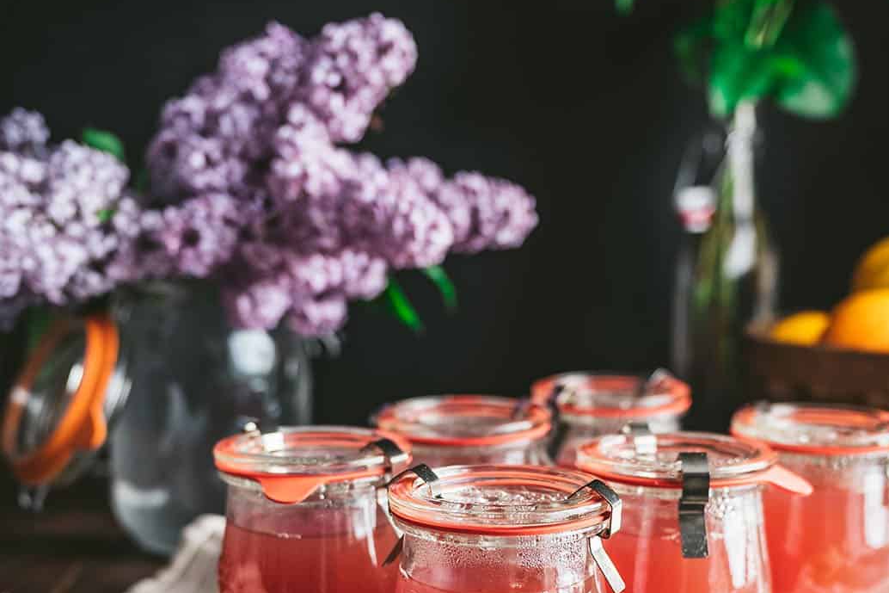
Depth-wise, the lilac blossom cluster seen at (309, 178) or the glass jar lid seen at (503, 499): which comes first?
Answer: The glass jar lid.
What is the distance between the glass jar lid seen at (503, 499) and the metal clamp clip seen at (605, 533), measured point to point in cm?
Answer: About 3.7 centimeters.
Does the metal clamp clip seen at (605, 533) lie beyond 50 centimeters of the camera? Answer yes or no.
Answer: Yes.
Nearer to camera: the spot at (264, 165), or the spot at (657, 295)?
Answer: The spot at (264, 165).
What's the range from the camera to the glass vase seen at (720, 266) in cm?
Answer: About 105.4 centimeters.
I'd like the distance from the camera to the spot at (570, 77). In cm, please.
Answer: About 109.2 centimeters.
